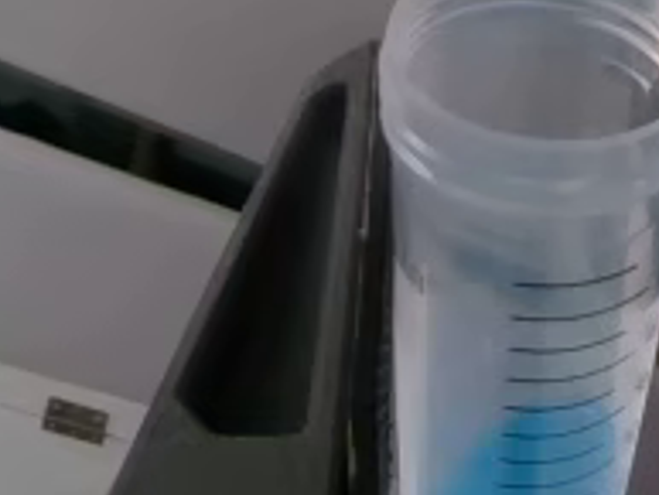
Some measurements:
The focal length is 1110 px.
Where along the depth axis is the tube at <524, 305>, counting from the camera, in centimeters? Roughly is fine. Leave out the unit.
11
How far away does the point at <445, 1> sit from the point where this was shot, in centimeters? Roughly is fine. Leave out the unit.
11
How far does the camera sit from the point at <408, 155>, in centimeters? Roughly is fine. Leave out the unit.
10
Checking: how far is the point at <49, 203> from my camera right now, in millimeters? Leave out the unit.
1012
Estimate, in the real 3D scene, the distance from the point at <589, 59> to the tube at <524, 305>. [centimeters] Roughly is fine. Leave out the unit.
3
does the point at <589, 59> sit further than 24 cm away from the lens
no
